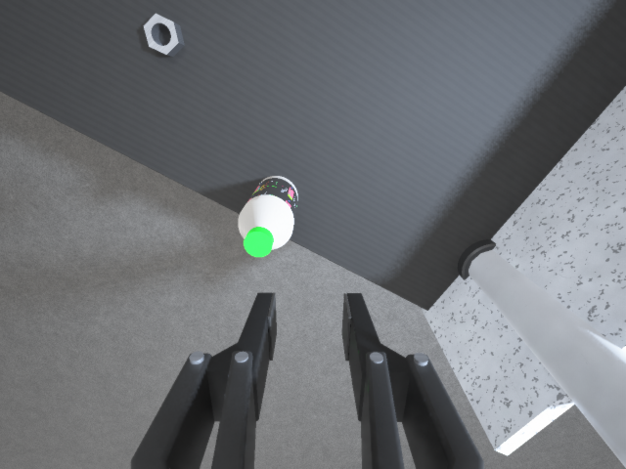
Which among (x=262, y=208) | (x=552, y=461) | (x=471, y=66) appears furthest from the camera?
(x=552, y=461)

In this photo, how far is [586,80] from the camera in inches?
16.65

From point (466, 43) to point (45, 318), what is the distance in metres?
2.082

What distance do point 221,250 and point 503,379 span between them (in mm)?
1239

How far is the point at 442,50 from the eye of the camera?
40.9 centimetres

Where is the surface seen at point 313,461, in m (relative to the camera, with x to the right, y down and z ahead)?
(0.003, 1.510, 2.043)

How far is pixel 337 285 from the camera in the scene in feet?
4.925

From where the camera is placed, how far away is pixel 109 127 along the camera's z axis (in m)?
0.448

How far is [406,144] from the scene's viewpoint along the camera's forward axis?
457mm

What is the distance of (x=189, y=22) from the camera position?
397 millimetres

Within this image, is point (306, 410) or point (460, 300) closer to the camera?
point (460, 300)

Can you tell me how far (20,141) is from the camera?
4.052 feet

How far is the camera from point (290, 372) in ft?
5.670

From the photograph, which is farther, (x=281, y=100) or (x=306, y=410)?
(x=306, y=410)

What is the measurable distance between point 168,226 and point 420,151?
4.020 ft

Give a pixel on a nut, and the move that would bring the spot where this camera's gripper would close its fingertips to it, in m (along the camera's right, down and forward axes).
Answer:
(154, 32), offset (-0.200, -0.295, 0.240)

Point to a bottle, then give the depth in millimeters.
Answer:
(268,216), 347 millimeters

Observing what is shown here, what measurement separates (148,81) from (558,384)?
621mm

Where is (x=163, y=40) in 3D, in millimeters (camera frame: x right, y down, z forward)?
(-196, -256, 405)
